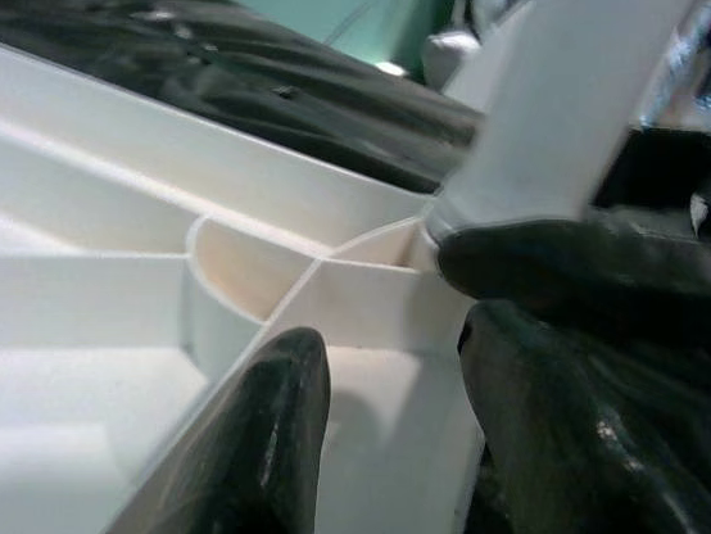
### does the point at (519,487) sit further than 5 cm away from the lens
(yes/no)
yes

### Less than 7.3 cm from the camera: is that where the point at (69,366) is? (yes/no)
no

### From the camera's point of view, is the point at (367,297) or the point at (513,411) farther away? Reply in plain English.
The point at (367,297) is more distant.

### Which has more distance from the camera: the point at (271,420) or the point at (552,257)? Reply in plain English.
The point at (552,257) is further away.

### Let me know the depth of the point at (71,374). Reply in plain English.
Its depth is about 13.8 cm.

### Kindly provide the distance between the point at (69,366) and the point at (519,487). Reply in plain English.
About 12.0 cm.

